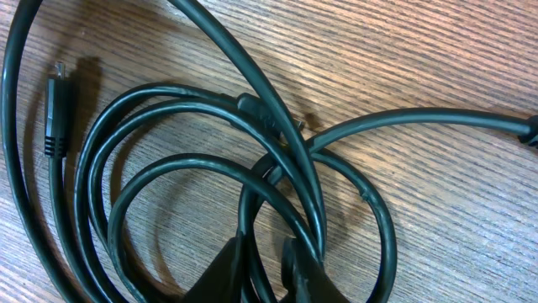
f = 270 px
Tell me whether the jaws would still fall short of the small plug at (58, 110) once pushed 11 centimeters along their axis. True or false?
false
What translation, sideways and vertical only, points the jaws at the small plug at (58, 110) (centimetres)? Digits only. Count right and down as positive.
[-9.7, -3.6]
